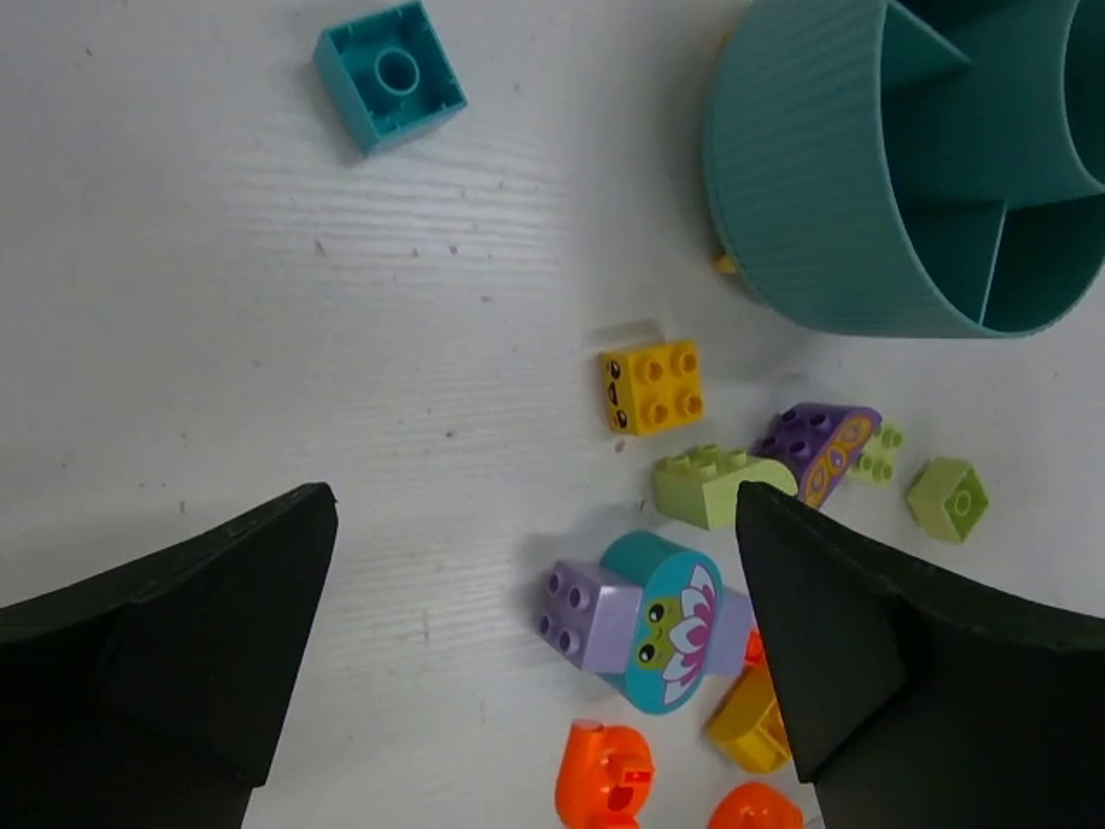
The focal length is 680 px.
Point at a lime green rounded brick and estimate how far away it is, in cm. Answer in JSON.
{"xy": [950, 501], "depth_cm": 34.6}
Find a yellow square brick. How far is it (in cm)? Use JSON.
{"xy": [650, 384], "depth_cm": 24.9}
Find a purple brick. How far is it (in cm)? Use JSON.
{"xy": [589, 617], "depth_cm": 23.6}
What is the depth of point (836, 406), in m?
0.296
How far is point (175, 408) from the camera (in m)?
0.195
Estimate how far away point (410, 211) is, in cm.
22.1
